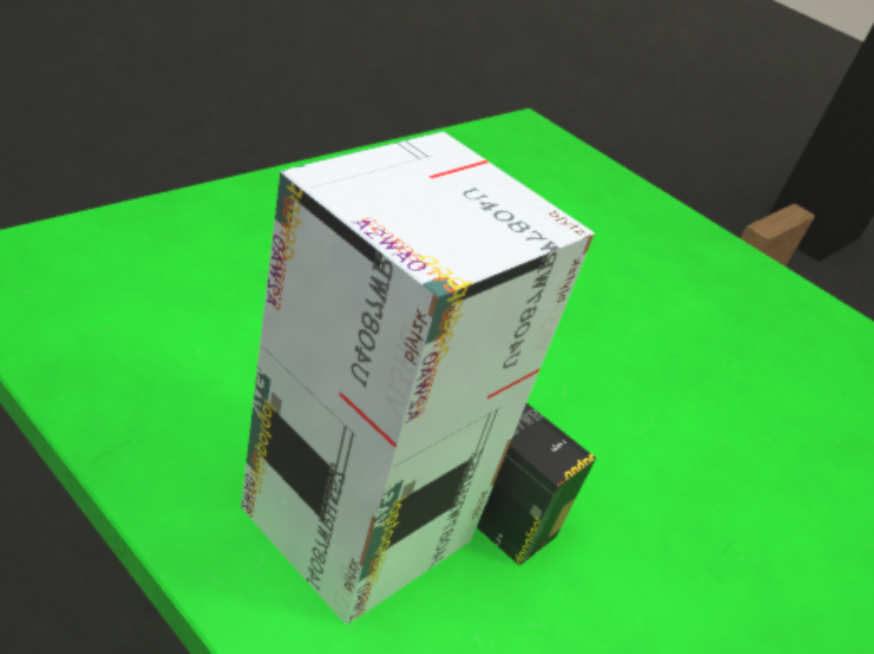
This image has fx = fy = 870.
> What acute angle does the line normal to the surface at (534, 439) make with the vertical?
around 0°
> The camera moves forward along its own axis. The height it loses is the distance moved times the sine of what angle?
around 37°
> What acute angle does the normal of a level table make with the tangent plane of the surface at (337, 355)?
around 0°
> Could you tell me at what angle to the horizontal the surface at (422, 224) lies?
around 0°
